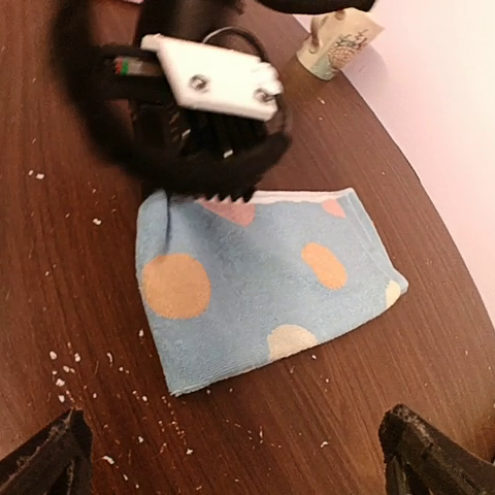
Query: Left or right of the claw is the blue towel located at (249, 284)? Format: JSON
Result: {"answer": "right"}
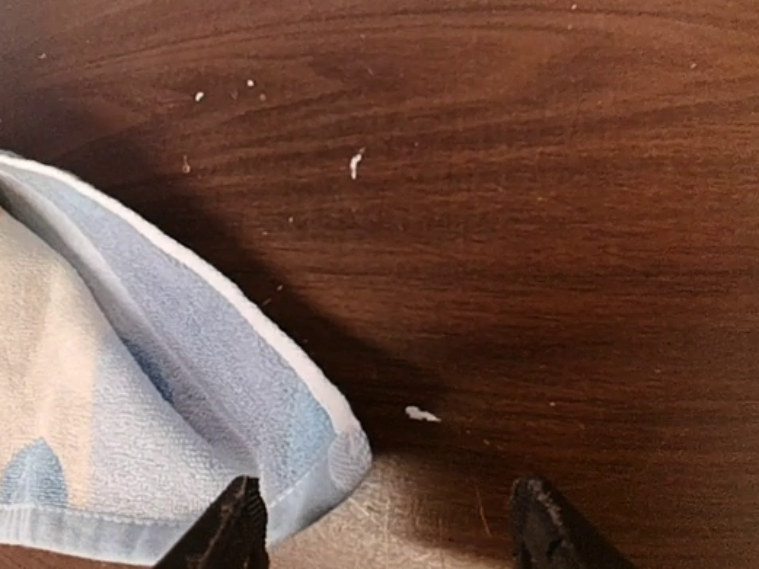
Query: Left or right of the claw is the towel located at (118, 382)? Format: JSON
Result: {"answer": "left"}
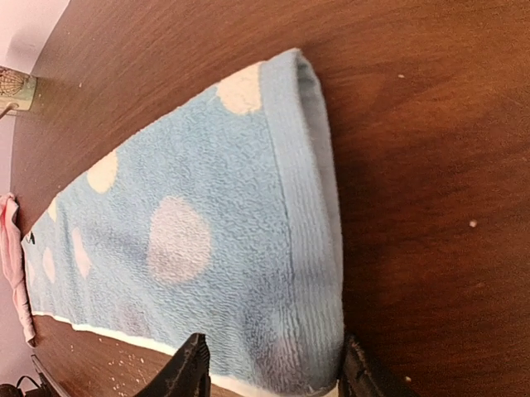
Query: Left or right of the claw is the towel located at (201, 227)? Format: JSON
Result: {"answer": "left"}
